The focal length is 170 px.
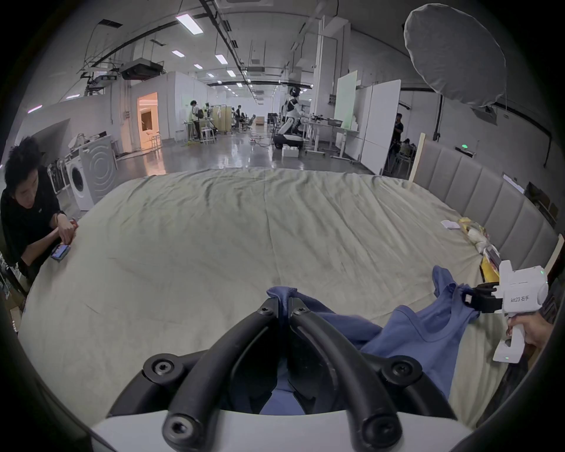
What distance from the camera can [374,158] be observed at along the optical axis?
2.582 metres

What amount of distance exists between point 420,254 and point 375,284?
0.222m

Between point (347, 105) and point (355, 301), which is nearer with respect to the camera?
point (355, 301)

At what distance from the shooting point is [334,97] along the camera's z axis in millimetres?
4240

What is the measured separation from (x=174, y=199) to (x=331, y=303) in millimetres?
572

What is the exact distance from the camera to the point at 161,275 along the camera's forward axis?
263 mm

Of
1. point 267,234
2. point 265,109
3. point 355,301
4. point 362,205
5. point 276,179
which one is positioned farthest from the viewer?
point 265,109

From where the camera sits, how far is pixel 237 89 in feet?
16.845

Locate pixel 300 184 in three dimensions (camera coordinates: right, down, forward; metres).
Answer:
(0.071, -0.173, 0.668)

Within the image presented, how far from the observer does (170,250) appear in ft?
1.047

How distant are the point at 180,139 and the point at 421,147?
677.0 centimetres

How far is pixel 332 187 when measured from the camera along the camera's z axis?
675mm

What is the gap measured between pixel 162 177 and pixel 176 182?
0.549 ft

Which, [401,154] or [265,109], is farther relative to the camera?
[265,109]

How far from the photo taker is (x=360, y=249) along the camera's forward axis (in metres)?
0.370

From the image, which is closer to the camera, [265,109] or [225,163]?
[225,163]

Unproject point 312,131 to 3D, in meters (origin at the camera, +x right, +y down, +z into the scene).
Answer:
(0.771, -2.433, 3.807)

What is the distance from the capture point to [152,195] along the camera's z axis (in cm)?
53.4

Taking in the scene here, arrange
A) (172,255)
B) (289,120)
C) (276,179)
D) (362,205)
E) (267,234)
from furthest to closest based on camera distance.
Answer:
(289,120) > (276,179) > (362,205) > (267,234) > (172,255)

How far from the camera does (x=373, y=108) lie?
2.363 metres

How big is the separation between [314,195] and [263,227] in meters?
0.263

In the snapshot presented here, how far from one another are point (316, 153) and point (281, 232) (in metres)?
3.828

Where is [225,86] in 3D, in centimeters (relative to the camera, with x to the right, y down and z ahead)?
(-232.4, -570.9, 497.5)
